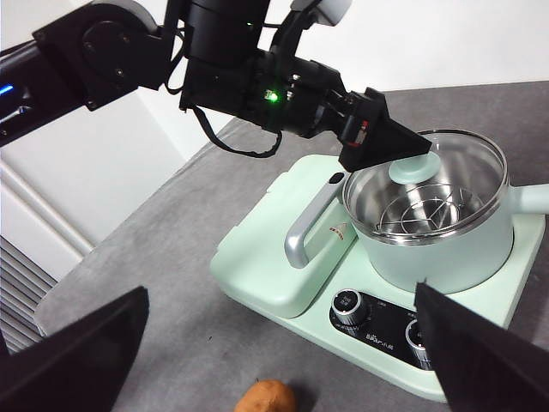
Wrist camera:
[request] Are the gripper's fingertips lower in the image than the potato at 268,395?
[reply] No.
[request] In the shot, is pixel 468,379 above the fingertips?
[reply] No.
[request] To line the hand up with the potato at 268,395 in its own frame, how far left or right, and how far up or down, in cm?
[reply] Move the gripper 1.4 centimetres left and 25.7 centimetres down.
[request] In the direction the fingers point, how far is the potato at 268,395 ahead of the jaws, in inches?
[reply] About 7.8 inches, forward only.
